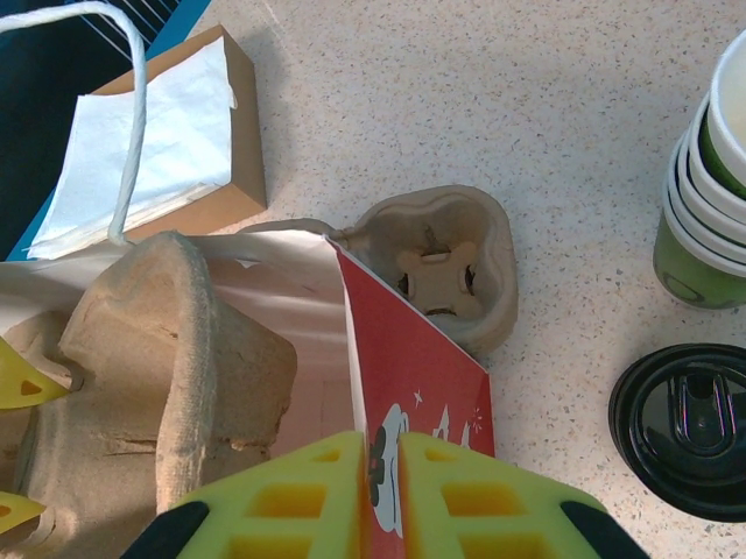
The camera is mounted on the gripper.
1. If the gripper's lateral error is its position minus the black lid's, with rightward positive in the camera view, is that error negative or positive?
negative
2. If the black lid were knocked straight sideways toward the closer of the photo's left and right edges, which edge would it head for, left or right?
right
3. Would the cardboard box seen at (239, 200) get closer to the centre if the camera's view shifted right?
no
